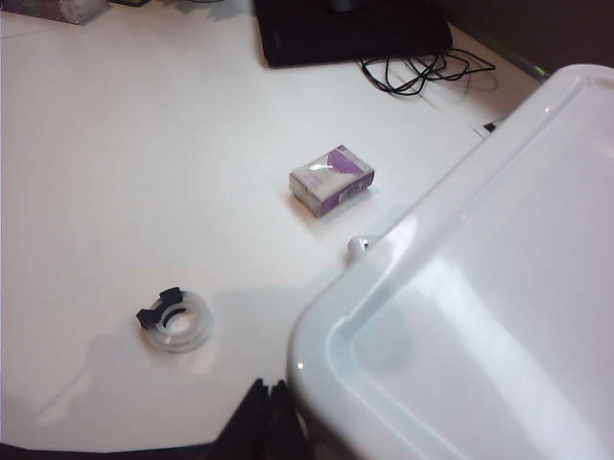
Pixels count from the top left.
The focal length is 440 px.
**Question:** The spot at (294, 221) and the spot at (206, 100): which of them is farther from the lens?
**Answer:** spot at (206, 100)

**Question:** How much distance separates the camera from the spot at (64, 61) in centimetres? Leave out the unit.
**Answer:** 63.0

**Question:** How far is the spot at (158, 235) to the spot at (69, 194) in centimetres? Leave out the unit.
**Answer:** 11.9

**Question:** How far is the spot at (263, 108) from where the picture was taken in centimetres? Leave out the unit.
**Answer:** 56.0

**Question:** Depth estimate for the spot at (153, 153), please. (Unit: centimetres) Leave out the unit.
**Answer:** 50.3

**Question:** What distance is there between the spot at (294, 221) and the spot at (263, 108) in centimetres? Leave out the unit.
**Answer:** 19.6

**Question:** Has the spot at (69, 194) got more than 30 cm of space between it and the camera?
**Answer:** Yes

